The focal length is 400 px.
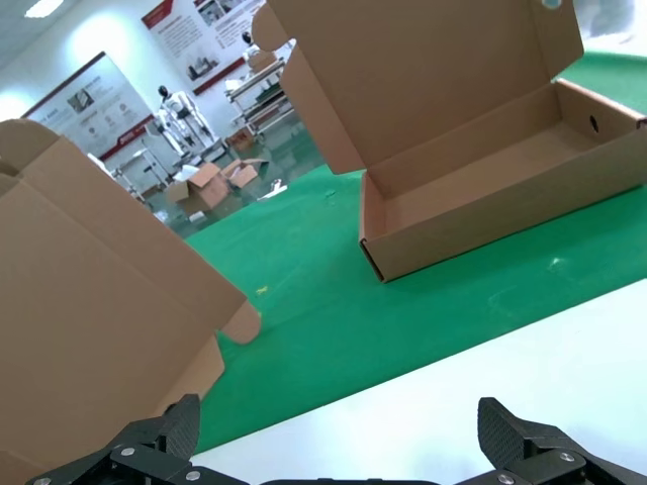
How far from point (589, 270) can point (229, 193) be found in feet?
13.820

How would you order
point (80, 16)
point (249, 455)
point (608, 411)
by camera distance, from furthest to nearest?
point (80, 16) → point (249, 455) → point (608, 411)

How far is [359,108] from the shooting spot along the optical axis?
466mm

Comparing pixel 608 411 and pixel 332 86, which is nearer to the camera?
pixel 608 411

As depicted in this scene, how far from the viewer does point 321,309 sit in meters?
0.410

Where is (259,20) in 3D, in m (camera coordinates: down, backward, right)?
(-0.243, -0.427, -0.072)

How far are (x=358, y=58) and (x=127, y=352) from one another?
15.24 inches

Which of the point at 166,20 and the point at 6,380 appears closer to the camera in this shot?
the point at 6,380

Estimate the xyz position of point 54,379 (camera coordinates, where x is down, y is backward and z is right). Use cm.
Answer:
(11.4, -33.2, -23.0)

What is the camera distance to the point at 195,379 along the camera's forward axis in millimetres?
406

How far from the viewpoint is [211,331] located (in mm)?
432

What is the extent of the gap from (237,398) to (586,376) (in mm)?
279

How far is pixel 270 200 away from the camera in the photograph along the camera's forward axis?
32.31 inches

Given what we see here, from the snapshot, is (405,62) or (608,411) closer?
(608,411)

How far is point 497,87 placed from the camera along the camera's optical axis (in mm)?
433

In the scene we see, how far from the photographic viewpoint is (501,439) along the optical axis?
127 mm

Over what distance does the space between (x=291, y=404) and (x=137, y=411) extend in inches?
6.51

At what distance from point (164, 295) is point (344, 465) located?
244 mm

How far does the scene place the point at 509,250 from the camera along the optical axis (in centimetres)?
33.9

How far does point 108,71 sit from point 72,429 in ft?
19.900

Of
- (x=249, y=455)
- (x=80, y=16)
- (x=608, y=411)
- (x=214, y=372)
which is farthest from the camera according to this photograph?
(x=80, y=16)

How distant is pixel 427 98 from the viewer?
450 millimetres

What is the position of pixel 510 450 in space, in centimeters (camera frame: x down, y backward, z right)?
(6.4, -12.1, 5.7)
